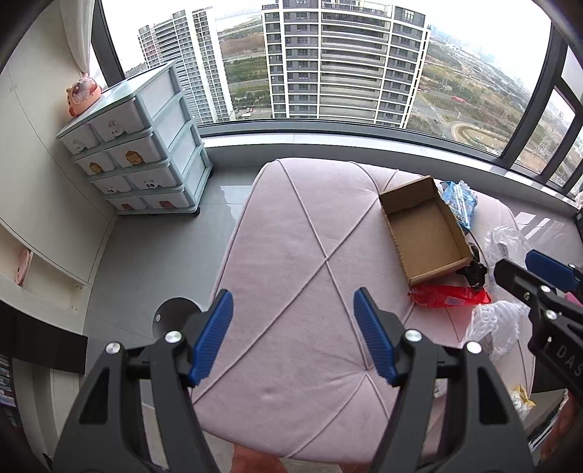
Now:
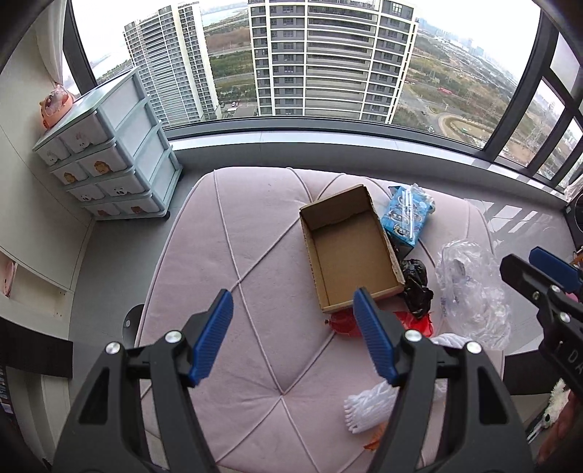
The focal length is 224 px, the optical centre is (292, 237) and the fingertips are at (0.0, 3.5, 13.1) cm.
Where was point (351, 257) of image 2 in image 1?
[424, 237]
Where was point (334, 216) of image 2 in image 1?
[407, 202]
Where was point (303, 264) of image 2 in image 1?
[383, 243]
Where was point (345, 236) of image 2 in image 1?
[417, 219]
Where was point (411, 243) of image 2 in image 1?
[467, 227]
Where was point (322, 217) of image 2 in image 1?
[398, 202]
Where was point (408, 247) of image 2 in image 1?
[465, 231]
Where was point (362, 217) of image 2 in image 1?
[429, 204]
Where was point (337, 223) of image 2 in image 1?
[409, 208]
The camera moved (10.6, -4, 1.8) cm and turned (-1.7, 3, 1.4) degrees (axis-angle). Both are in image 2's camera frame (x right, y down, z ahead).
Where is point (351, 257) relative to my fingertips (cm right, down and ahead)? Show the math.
Match in image 1: (424, 237)
Lens distortion: too large to triangulate
Depth by eye ≈ 29.2 cm
Right of the camera = (x - centre x) × depth / focal length = (351 - 292) × 29.2 / 224 = 7.7 cm
Down from the camera = (y - centre y) × depth / focal length = (257 - 237) × 29.2 / 224 = 2.6 cm
Offset = (right, down, depth) - fingertips = (7.7, 2.6, 29.2) - (0.0, 3.5, 13.1) = (7.7, -0.9, 16.1) cm
Between the fingers? no
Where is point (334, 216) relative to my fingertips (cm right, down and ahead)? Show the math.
Match in image 1: (407, 202)
Lens distortion: too large to triangulate
Depth by eye ≈ 31.7 cm
Right of the camera = (x - centre x) × depth / focal length = (334 - 292) × 31.7 / 224 = 5.9 cm
Down from the camera = (y - centre y) × depth / focal length = (216 - 237) × 31.7 / 224 = -3.0 cm
Offset = (right, down, depth) - fingertips = (5.9, -3.0, 31.7) - (0.0, 3.5, 13.1) = (5.9, -6.5, 18.6) cm
Between the fingers? no
